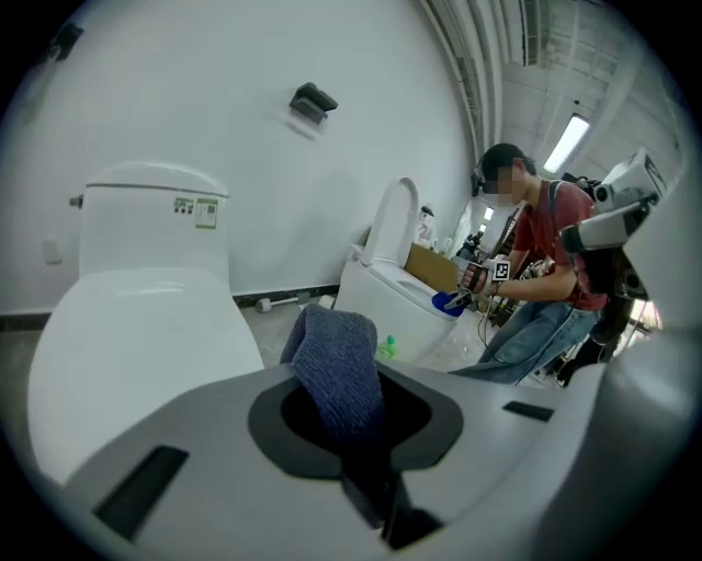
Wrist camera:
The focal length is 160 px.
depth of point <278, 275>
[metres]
0.933
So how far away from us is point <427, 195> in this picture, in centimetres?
174.5
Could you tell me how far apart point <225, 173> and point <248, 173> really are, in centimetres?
9.4
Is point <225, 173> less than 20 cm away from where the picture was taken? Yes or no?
no
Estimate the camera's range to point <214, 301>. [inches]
9.6
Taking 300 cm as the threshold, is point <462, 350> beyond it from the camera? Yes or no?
no
